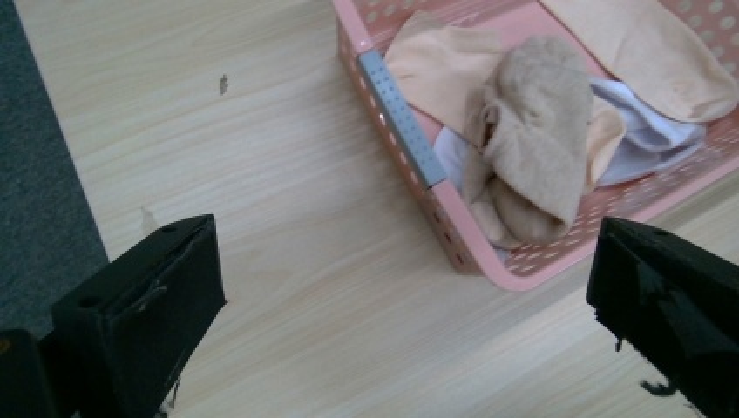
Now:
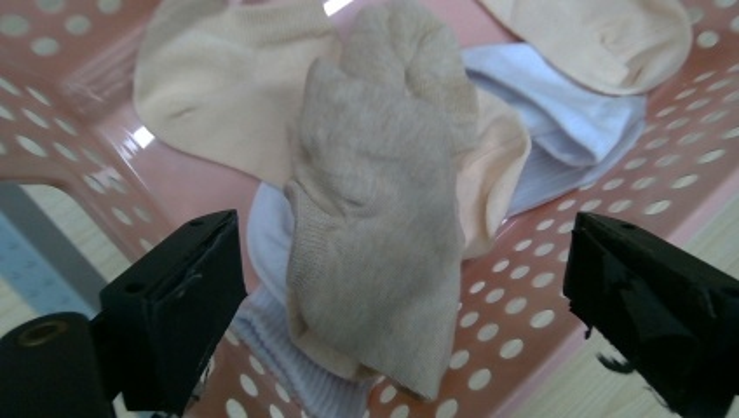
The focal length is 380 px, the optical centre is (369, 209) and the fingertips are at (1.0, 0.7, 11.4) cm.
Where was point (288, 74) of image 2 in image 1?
[470, 68]
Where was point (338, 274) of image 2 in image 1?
[518, 149]
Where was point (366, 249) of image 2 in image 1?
[535, 143]
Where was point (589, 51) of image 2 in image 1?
[666, 94]
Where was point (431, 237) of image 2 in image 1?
[571, 144]
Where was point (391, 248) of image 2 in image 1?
[548, 145]
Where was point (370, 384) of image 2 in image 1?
[511, 247]
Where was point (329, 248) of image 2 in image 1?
[514, 136]
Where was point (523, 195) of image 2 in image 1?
[612, 173]
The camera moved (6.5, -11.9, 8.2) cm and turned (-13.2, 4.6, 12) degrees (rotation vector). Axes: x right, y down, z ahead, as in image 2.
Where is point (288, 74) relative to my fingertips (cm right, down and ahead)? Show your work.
Same point in image 1: (470, 68)
Lens distortion: small
Corrected for the turn = (470, 68) rotated by (13.2, -4.6, -12) degrees = (404, -57)
Parallax in y = -57 - 74 = -131 px
Pixels from centre = -57 - 209 = -266 px
Depth = (focal length * move down - pixels from centre * move ahead) / parallax = (380 * (-11.9) - (-266) * 8.2) / (-131) = (-4522 - (-2181.2)) / (-131) = -2340.8 / (-131) = 17.9 cm
Right of the camera = (x - centre x) * depth / focal length = (288 - 369) * 17.9 / 380 = -3.8 cm
Down from the camera = (y - centre y) * depth / focal length = (74 - 209) * 17.9 / 380 = -6.4 cm
From the fingertips = (right, down, depth) - fingertips = (-3.8, -6.4, 17.9) - (1.0, 0.7, 11.4) = (-4.8, -7.1, 6.5) cm
Would the fingertips close on that exact spot? no
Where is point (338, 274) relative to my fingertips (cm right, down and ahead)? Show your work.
Same point in image 1: (518, 149)
Lens distortion: small
Corrected for the turn = (518, 149) rotated by (13.2, -4.6, -12) degrees = (468, 29)
Parallax in y = 29 - 274 = -245 px
Pixels from centre = 29 - 209 = -180 px
Depth = (focal length * move down - pixels from centre * move ahead) / parallax = (380 * (-11.9) - (-180) * 8.2) / (-245) = (-4522 - (-1476)) / (-245) = -3046 / (-245) = 12.4 cm
Right of the camera = (x - centre x) * depth / focal length = (338 - 369) * 12.4 / 380 = -1.0 cm
Down from the camera = (y - centre y) * depth / focal length = (274 - 209) * 12.4 / 380 = 2.1 cm
From the fingertips = (right, down, depth) - fingertips = (-1.0, 2.1, 12.4) - (1.0, 0.7, 11.4) = (-2.0, 1.4, 1.0) cm
Would the fingertips close on that exact spot? maybe
